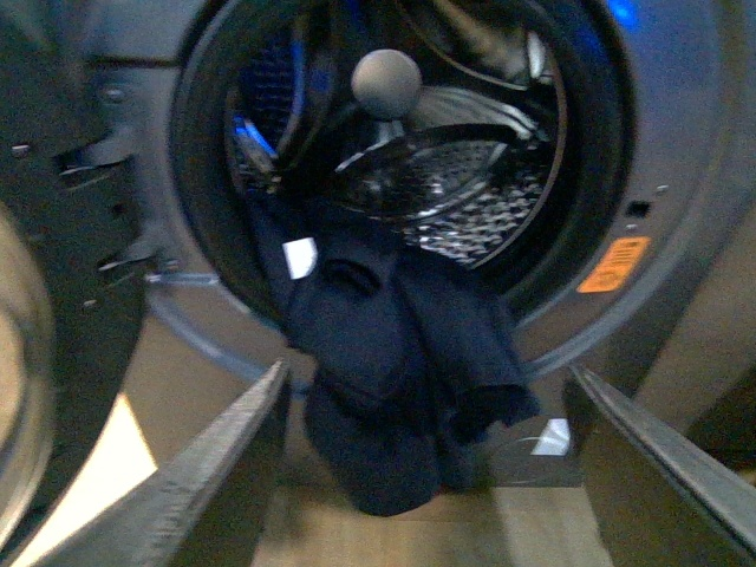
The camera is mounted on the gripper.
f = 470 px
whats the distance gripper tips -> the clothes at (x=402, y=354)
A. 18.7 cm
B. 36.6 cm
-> B. 36.6 cm
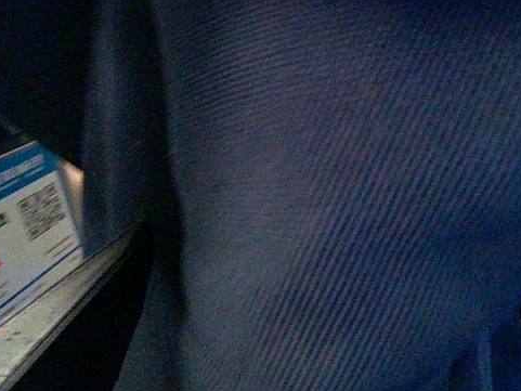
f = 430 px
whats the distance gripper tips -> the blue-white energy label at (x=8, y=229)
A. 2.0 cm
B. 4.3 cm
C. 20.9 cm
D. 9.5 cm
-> C. 20.9 cm
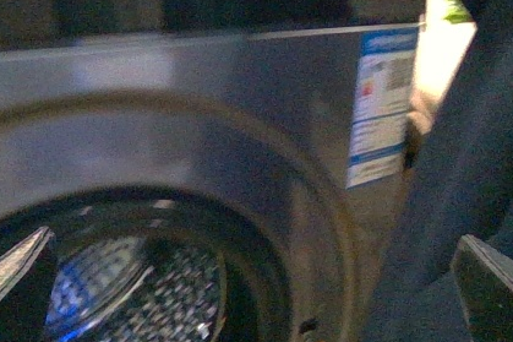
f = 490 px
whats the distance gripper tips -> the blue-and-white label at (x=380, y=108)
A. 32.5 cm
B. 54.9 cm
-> A. 32.5 cm
